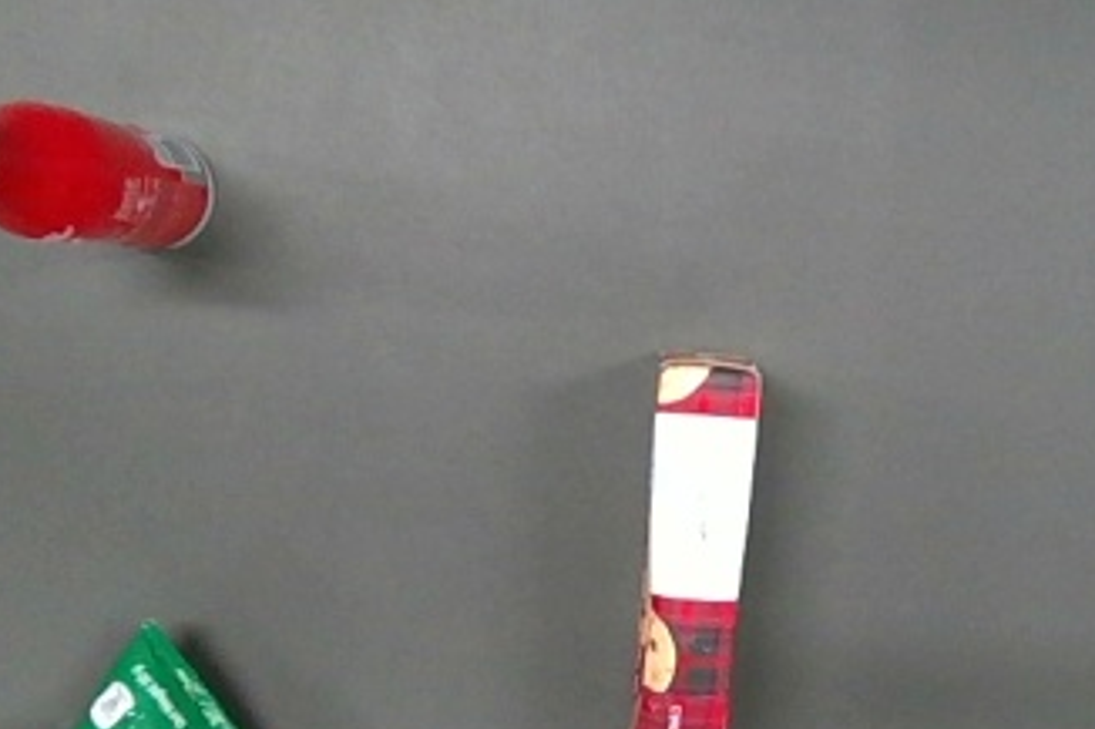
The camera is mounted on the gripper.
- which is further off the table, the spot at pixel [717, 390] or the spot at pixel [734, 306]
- The spot at pixel [717, 390] is higher.
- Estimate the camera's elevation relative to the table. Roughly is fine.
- It's 59 cm up.
